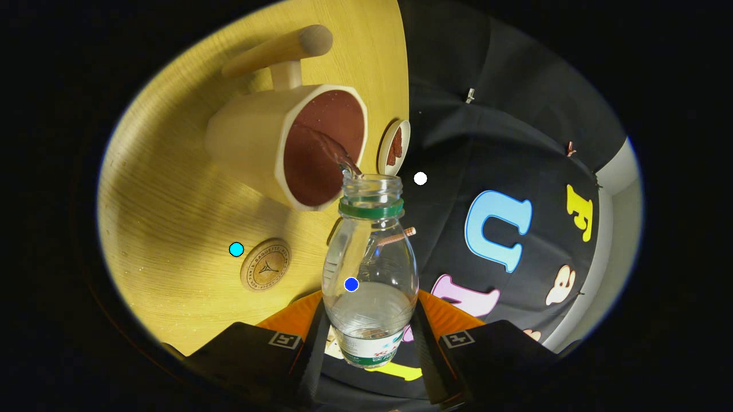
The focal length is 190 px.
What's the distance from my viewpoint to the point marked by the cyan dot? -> 17.5 centimeters.
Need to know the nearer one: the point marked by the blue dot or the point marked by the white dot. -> The point marked by the blue dot.
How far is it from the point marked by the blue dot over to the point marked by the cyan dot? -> 16.8 centimeters.
